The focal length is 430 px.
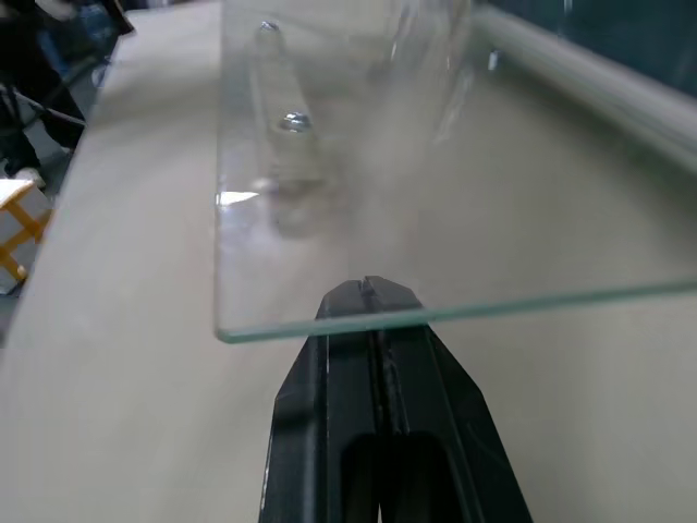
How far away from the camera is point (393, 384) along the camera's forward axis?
6.4cm

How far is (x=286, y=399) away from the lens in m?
0.064

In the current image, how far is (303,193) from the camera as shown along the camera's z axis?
17.5 cm

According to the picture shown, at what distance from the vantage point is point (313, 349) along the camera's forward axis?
0.070 meters

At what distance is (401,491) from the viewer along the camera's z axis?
0.201 feet

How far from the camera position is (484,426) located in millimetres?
60

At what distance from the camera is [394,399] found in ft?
0.205

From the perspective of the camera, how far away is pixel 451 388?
0.063 metres

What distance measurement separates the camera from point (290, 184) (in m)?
0.178
